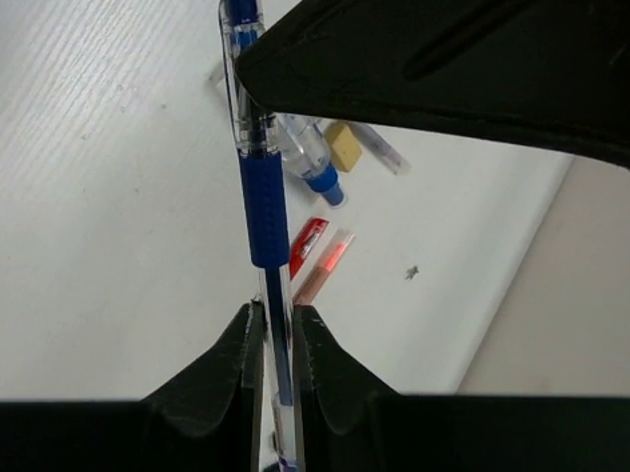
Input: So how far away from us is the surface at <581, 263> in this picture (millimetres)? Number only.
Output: 730
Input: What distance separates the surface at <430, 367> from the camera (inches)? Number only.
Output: 25.2
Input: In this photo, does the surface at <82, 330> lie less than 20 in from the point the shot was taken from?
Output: Yes.
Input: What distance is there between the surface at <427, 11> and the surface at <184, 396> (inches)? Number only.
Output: 3.2
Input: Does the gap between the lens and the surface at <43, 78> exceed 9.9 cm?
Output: Yes.
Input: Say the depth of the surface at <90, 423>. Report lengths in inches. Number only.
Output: 1.3
